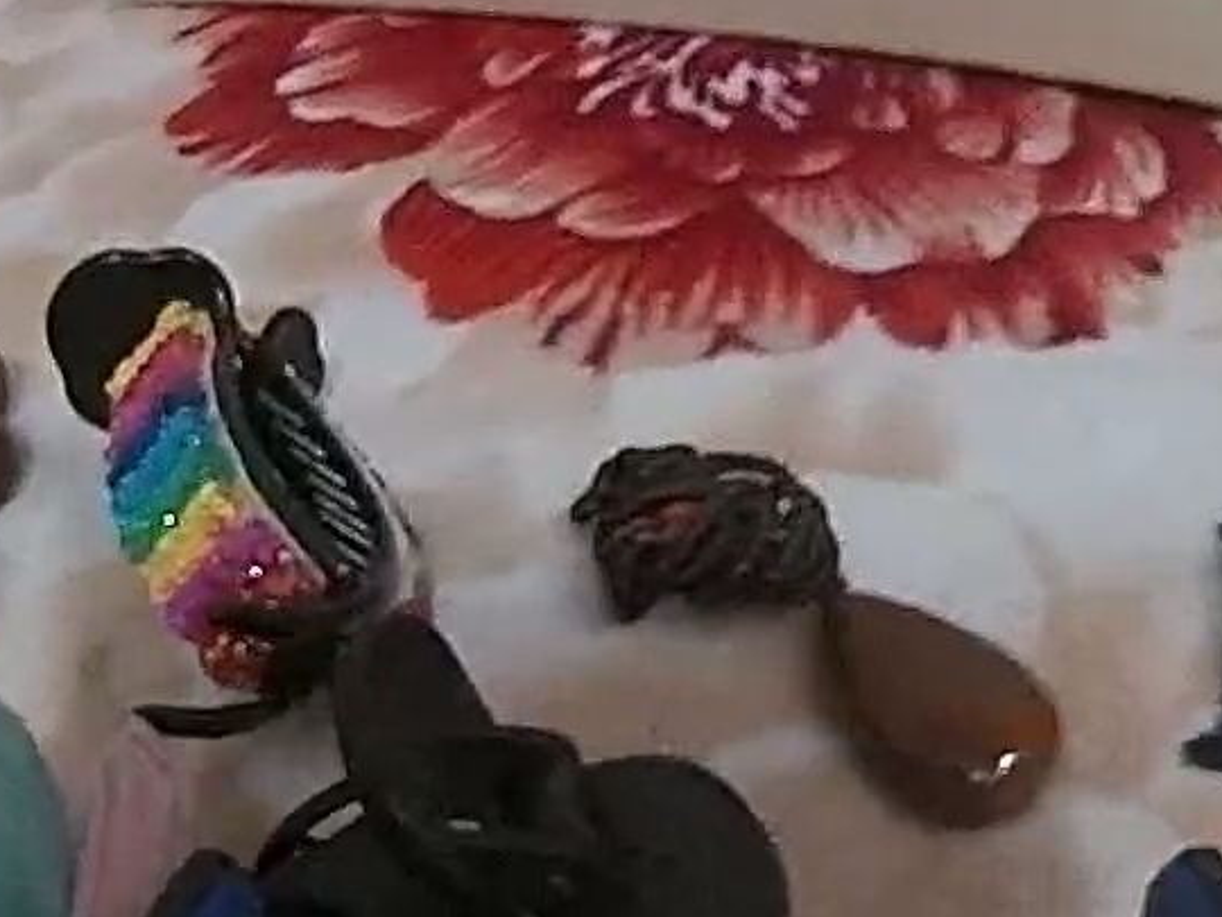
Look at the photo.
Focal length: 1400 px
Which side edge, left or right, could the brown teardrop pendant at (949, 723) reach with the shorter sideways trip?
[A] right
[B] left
A
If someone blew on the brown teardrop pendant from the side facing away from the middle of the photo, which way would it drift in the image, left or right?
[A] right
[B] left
B
